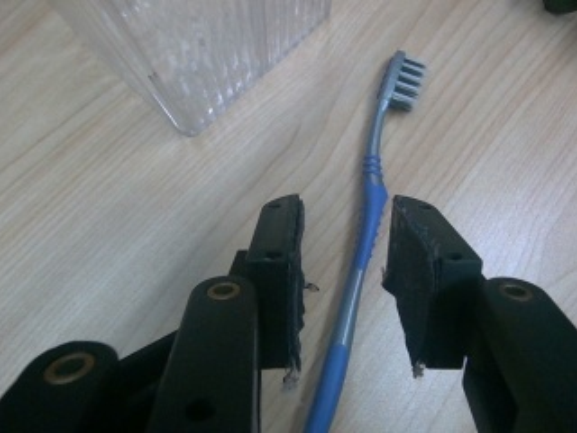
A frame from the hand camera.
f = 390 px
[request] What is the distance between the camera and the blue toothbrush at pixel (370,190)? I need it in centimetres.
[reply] The depth is 16.5 cm.
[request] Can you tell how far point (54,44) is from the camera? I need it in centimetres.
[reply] Maybe 19.6 cm.
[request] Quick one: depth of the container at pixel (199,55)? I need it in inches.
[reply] The container at pixel (199,55) sits about 5.6 in away.
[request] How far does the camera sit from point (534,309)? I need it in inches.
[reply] It's about 2.5 in away.
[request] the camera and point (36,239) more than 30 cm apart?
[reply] No
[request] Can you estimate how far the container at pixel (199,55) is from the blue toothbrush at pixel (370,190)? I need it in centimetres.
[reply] Looks like 8.5 cm.
